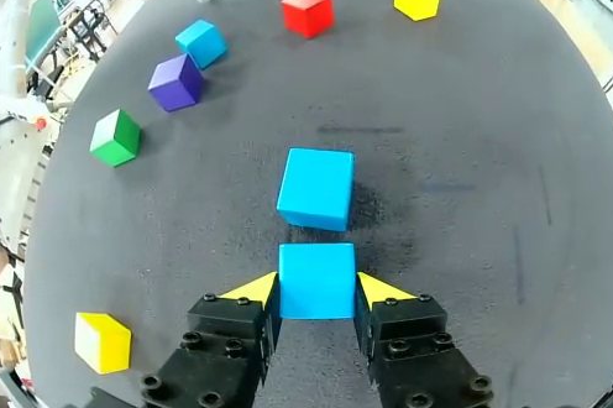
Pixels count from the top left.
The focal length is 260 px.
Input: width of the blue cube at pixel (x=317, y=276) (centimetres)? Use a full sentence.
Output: The blue cube at pixel (x=317, y=276) has a width of 2.9 centimetres.
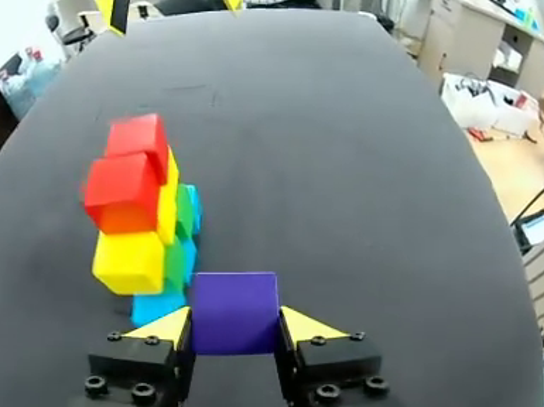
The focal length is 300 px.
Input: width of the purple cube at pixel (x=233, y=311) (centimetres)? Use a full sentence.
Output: The purple cube at pixel (x=233, y=311) has a width of 3.0 centimetres.
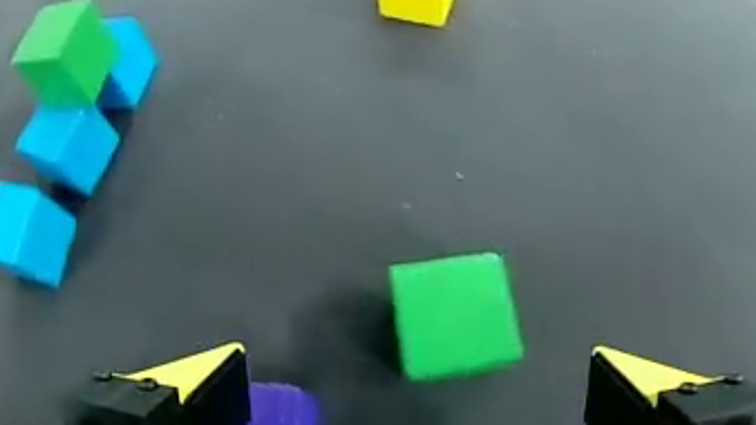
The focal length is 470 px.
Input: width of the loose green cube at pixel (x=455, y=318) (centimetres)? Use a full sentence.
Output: The loose green cube at pixel (x=455, y=318) has a width of 3.3 centimetres.
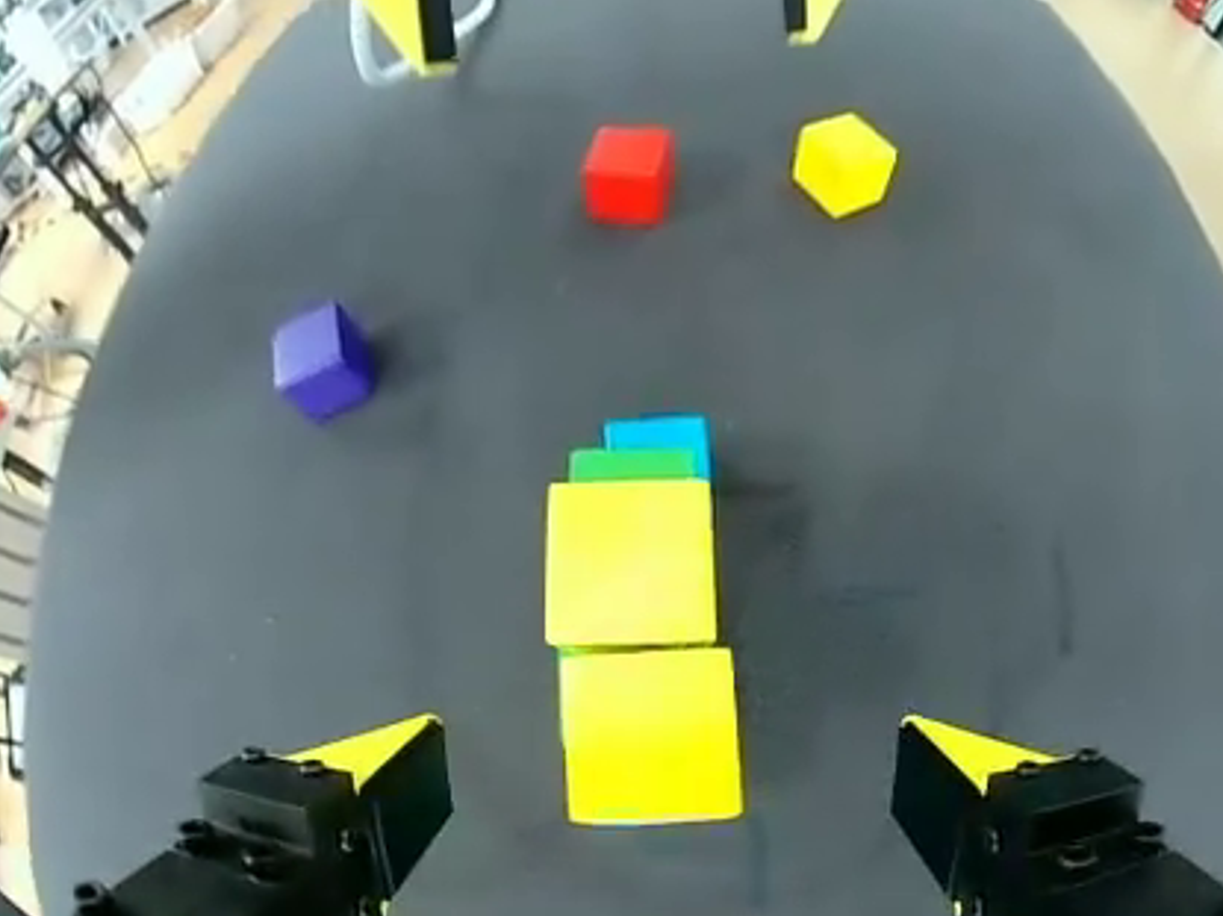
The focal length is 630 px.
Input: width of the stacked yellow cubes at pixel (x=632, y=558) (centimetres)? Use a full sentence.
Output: The stacked yellow cubes at pixel (x=632, y=558) has a width of 2.8 centimetres.
